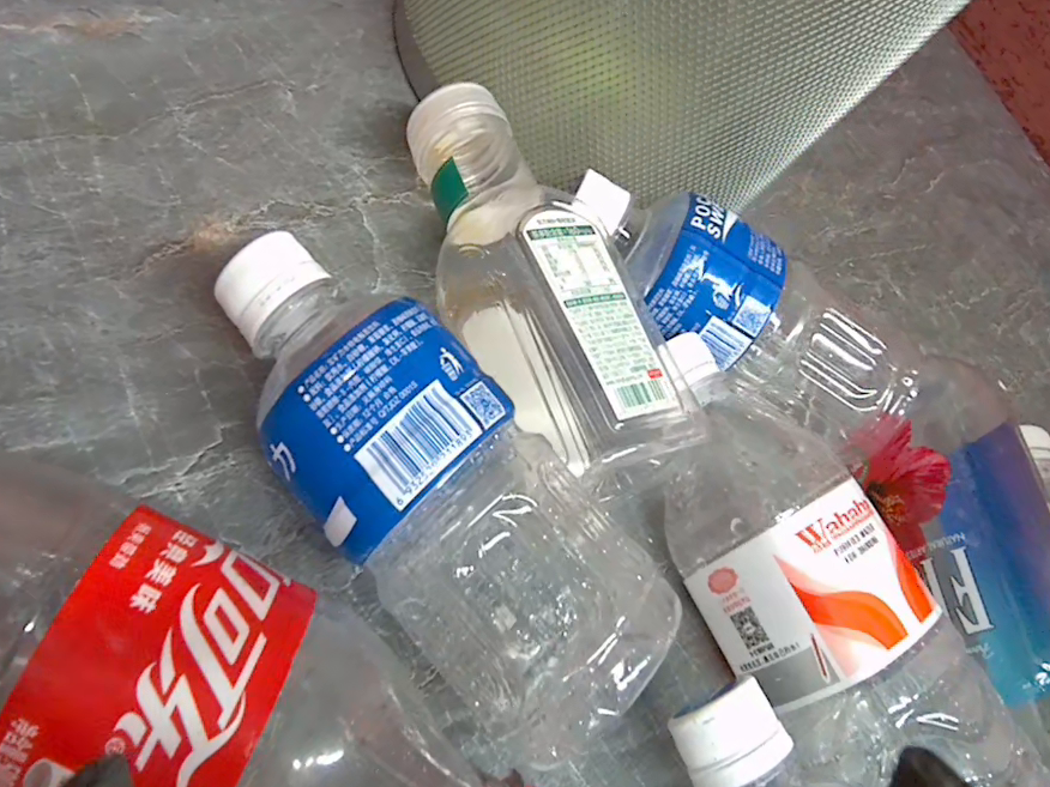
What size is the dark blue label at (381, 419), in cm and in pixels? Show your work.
True size ~ 5.9 cm
Endpoints: (299, 499), (461, 343)
Size in pixels = sqrt((461 - 299)**2 + (499 - 343)**2) = 225 px
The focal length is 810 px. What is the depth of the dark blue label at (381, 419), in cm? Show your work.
Distance = focal length * true size / size in pixels = 810 * 5.9 / 225 = 21.2 cm
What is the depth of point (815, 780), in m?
0.250
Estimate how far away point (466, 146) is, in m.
0.309
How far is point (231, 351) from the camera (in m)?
0.271
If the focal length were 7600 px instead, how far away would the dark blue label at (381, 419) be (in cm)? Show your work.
Distance = focal length * true size / size in pixels = 7600 * 5.9 / 225 = 199.3 cm
